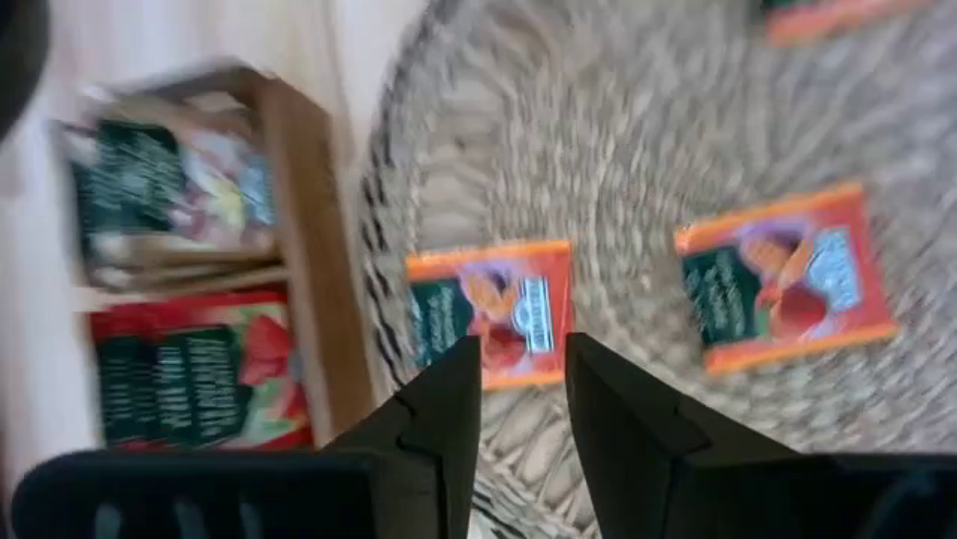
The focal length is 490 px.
By how much should the gripper move forward to bring its tips level with the strawberry tea sachet at pixel (782, 276)? Answer: ~9.5 centimetres
Which way, and how far, should the hand shift sideways to be centered on the strawberry tea sachet at pixel (782, 276)? Answer: right 11.7 centimetres
